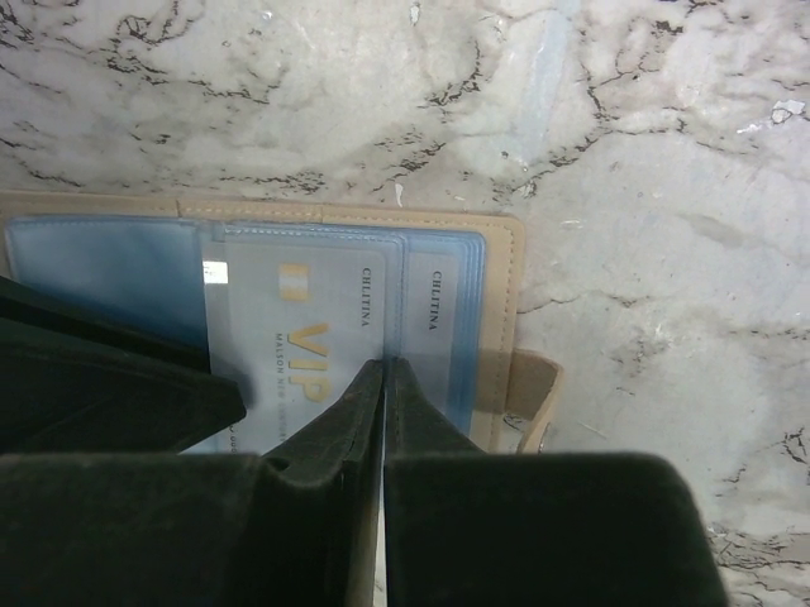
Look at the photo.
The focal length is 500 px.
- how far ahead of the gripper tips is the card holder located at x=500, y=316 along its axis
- about 1.3 cm
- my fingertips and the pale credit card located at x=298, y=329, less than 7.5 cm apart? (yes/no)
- yes
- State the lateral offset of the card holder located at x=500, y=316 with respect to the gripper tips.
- 3.4 cm to the right
